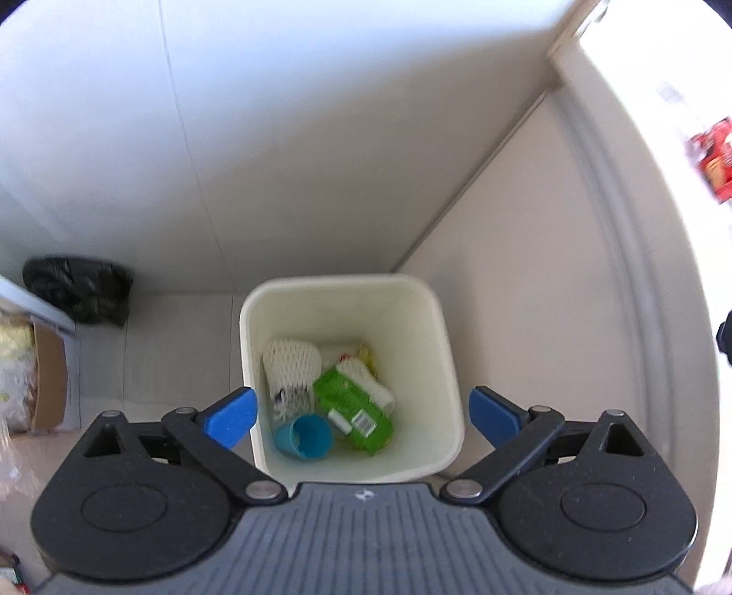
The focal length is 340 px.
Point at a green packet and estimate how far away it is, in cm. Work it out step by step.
Position in the image: (349, 408)
Edge pixels: (320, 376), (384, 446)
Size in pixels = sqrt((384 - 320)^2 + (446 - 376)^2) = 95 px
Actual size: about 14.0 cm
Distance from the camera = focal length * actual size / size in pixels = 340 * 14.0 / 95 = 50.1 cm
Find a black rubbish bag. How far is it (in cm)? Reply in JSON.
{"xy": [90, 290], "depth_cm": 53.3}
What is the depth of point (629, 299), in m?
0.193
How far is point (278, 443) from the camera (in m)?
0.458
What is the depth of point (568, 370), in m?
0.259
